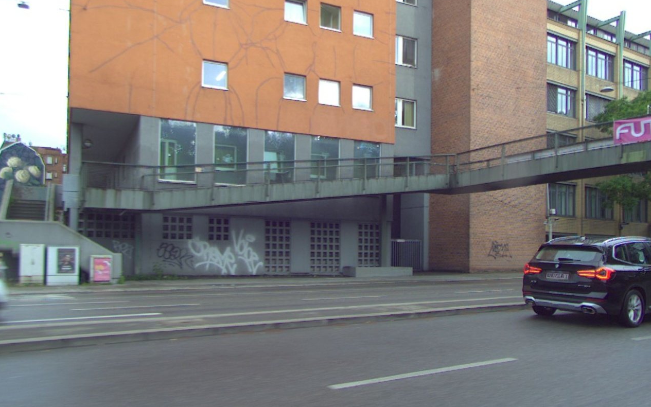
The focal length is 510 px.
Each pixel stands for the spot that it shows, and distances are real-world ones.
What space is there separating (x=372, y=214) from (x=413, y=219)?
6.61 meters

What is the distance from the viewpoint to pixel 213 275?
23249 millimetres

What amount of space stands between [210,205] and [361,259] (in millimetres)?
9228

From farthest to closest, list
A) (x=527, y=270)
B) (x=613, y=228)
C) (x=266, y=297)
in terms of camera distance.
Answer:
1. (x=613, y=228)
2. (x=266, y=297)
3. (x=527, y=270)

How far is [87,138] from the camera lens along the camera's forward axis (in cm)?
2469

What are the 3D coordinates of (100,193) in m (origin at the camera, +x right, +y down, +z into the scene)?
(-8.75, -0.39, 19.03)

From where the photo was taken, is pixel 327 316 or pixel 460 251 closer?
pixel 327 316

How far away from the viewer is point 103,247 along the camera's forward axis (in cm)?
1949

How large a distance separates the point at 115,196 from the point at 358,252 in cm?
1412

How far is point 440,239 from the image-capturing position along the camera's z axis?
33.4 metres

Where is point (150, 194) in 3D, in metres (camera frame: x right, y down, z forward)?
(-7.09, -0.36, 19.92)

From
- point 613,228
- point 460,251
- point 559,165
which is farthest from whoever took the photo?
point 613,228

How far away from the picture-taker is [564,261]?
9.55 m

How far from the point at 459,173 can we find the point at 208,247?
13387 millimetres

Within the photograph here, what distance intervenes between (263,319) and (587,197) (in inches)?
1872

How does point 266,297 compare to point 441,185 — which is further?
point 441,185

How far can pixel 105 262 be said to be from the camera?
19.2 metres

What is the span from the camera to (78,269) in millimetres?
21523

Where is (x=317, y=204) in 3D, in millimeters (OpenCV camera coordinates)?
(-448, 73, 27433)

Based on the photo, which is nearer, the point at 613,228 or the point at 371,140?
the point at 371,140

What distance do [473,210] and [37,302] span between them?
27512mm

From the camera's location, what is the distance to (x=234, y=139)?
26227mm

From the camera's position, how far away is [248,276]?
75.6 ft
